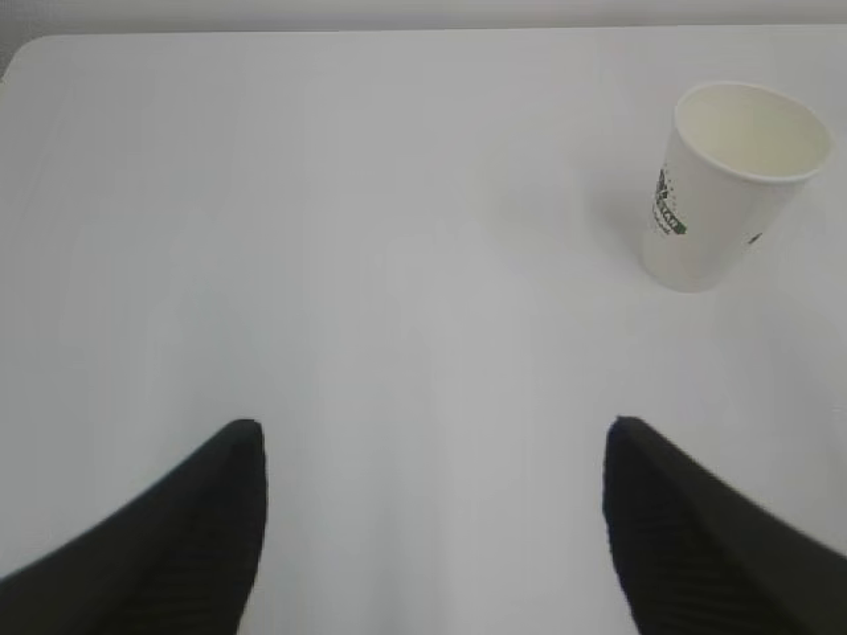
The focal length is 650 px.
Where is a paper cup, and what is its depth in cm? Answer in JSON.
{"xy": [745, 146], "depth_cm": 42.0}
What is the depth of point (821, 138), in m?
0.373
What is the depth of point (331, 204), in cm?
48.3
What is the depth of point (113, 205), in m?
0.473
